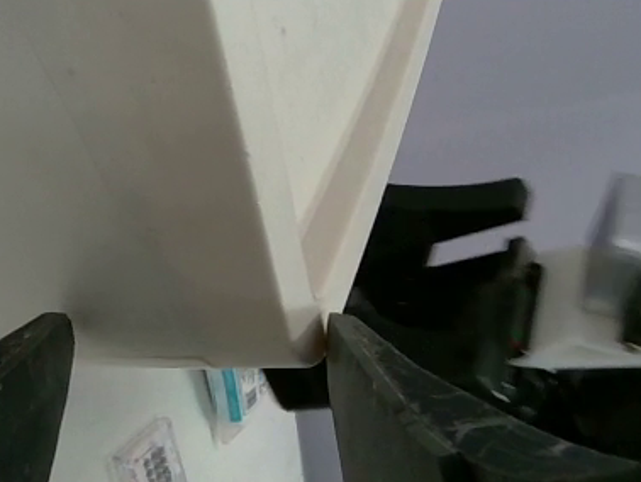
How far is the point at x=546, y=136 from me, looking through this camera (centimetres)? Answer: Looks like 66.0 centimetres.
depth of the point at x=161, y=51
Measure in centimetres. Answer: Somewhere near 9.5 centimetres.
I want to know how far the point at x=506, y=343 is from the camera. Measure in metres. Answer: It's about 0.259 metres away.
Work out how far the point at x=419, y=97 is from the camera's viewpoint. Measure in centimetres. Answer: Roughly 69.1 centimetres from the viewpoint.
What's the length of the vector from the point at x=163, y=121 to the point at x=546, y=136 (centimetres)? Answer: About 60.9 centimetres.
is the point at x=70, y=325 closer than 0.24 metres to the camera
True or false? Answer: True
